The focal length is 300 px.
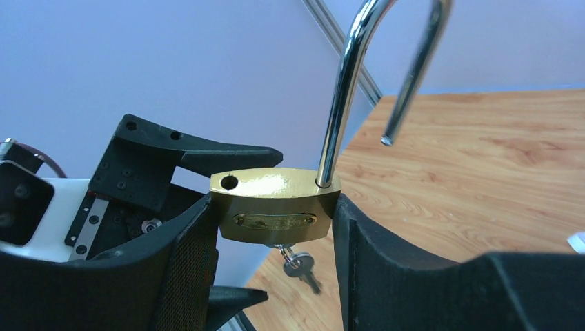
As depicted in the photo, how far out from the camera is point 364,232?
0.094m

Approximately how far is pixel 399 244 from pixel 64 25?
0.677 m

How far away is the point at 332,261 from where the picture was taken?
24.44 inches

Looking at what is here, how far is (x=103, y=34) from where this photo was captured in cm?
55.8

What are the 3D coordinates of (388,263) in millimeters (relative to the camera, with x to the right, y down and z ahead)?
(22, 22, 65)

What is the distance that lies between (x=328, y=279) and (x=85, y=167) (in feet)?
1.736

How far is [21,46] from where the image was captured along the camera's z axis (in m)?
0.503

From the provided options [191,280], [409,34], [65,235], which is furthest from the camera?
[409,34]

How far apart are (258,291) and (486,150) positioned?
56.4cm

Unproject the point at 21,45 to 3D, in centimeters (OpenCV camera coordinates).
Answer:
(-45.8, -20.1, 50.3)

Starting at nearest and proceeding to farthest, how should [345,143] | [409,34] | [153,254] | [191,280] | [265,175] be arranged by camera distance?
[153,254] < [191,280] < [265,175] < [409,34] < [345,143]

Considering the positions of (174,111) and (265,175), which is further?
(174,111)

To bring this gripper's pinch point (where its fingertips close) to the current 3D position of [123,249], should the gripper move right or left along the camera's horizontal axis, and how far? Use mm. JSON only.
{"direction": "left", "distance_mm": 39}

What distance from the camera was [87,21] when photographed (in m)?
0.542

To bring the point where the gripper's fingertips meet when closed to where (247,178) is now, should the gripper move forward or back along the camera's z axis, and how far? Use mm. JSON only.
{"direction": "back", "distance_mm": 20}

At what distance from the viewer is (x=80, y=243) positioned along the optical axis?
0.188 metres

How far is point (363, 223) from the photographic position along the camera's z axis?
10.2 cm

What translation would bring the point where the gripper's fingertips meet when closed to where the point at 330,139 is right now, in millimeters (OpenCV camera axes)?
(21, -28, -41)

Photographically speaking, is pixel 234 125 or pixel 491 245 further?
pixel 234 125

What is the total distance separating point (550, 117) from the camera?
518mm

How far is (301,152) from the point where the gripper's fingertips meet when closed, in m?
0.680

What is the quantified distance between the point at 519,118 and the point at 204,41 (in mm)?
657

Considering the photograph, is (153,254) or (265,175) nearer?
(153,254)

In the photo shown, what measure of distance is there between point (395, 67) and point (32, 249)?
797mm

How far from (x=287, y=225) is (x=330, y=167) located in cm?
3.4

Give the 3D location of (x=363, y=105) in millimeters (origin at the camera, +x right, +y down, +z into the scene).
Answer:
(224, -179, 903)

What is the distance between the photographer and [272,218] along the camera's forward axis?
0.130 m
